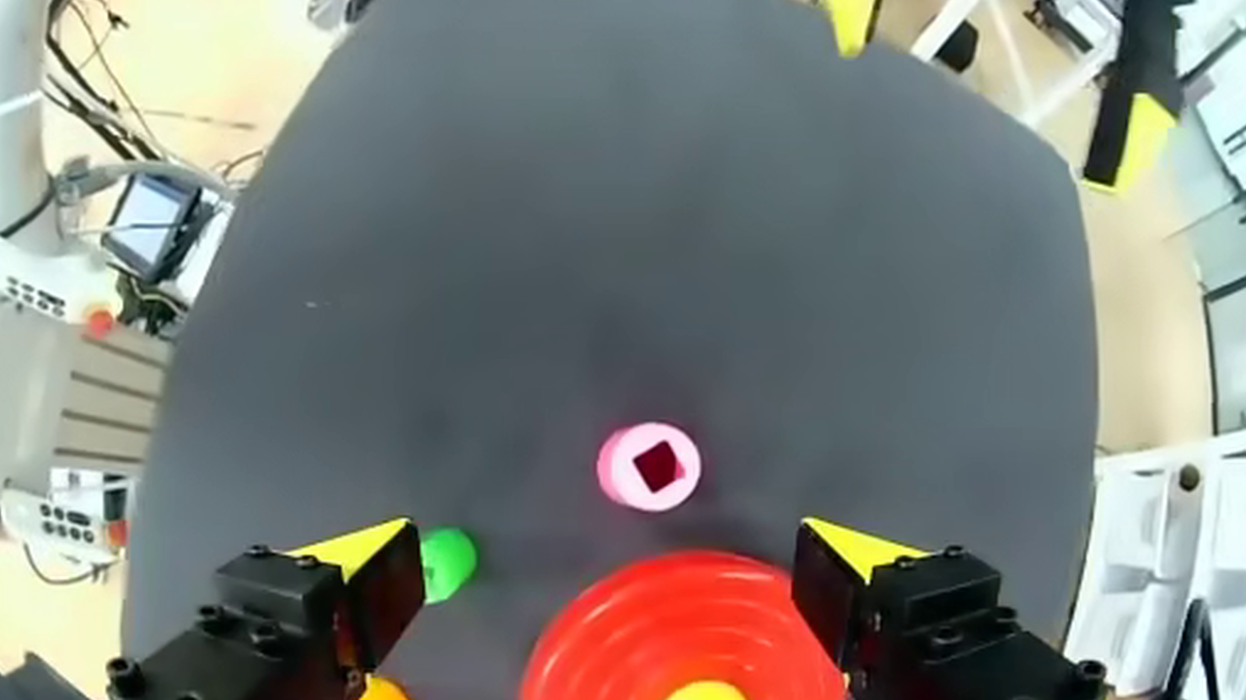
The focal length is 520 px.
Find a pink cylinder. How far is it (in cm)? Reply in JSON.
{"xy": [647, 462], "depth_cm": 20.5}
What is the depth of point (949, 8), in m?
1.061
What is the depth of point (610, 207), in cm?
28.2
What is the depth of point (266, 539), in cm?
21.6
